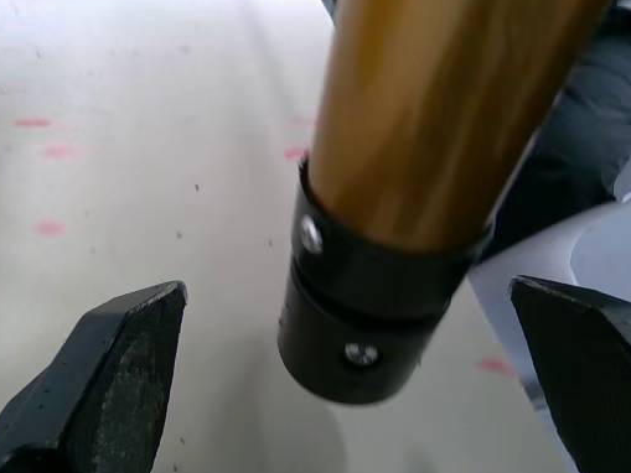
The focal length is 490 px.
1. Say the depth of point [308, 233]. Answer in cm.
~7.1 cm
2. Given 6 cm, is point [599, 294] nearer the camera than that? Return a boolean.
false
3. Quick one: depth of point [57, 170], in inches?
~5.9 in
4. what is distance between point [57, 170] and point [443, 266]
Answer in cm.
~13.1 cm
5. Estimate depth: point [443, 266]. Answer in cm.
~6.7 cm
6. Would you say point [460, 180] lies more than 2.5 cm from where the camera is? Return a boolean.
true
